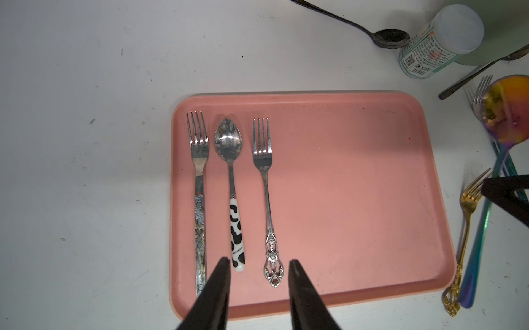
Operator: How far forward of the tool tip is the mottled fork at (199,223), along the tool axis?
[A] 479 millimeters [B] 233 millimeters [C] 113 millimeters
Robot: [C] 113 millimeters
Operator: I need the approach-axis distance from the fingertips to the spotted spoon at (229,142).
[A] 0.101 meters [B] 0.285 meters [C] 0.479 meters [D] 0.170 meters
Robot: [D] 0.170 meters
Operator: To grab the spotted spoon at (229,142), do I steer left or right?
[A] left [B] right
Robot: [A] left
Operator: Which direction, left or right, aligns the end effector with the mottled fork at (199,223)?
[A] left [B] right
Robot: [A] left
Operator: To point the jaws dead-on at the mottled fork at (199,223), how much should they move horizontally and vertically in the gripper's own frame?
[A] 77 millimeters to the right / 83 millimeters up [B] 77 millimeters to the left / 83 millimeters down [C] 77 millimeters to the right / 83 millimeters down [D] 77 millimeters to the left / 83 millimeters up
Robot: [B] 77 millimeters to the left / 83 millimeters down
